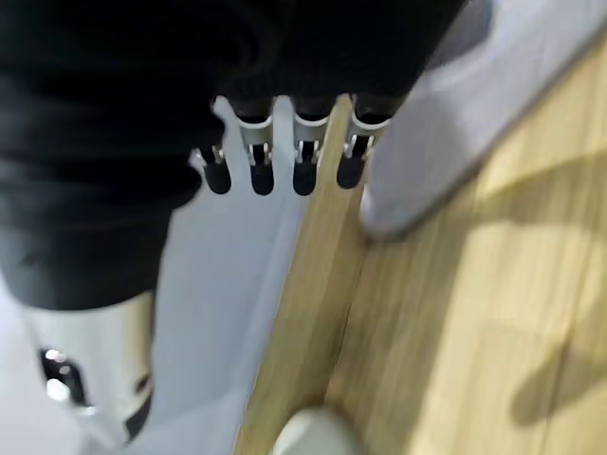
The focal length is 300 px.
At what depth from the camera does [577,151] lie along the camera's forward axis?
143mm

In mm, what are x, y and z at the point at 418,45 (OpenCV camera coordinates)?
(27, -41, 63)

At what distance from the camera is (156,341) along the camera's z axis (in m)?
0.30

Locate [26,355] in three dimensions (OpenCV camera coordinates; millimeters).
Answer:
(-225, 98, 255)

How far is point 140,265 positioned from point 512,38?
0.791 ft

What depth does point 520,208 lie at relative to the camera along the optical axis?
15.8cm

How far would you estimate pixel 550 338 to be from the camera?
0.429ft

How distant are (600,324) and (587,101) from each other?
10.7 cm

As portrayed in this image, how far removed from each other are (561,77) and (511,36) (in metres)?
0.04

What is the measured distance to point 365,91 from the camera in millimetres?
74

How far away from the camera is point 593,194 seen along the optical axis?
13.2 centimetres

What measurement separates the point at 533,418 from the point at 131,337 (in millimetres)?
161

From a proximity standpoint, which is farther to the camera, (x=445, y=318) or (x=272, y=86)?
(x=445, y=318)

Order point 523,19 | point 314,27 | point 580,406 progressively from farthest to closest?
point 523,19 > point 580,406 > point 314,27

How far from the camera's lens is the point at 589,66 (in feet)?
0.48

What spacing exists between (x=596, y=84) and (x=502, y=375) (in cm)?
14.9

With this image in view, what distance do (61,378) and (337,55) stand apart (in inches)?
3.66

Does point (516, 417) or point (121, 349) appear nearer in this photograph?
point (121, 349)

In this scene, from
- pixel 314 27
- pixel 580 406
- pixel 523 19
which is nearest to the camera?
pixel 314 27

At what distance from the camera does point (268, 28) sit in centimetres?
5.2

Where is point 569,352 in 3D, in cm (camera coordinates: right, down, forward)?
(11.7, 4.6, 12.4)

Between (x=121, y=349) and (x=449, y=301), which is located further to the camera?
(x=449, y=301)

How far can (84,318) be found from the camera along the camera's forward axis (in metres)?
0.06
